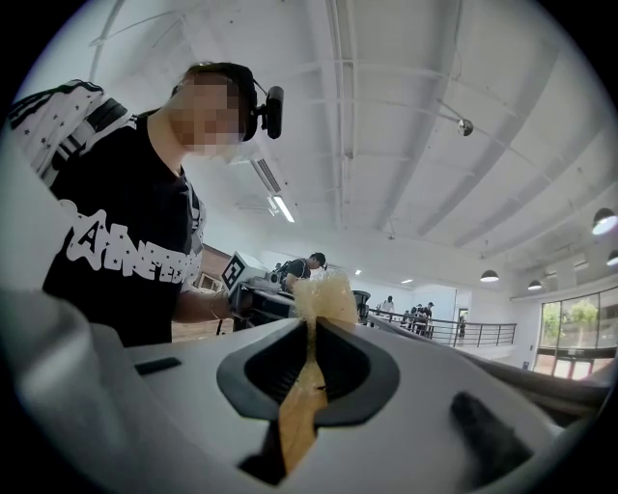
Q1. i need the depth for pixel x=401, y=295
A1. 4.821 metres or so.

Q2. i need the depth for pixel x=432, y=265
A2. 4.001 metres or so.

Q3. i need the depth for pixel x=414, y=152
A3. 2.020 metres or so.

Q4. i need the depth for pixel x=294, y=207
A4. 4.443 metres or so.

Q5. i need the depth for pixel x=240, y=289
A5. 0.232 metres or so.

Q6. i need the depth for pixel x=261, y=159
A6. 2.181 metres or so.

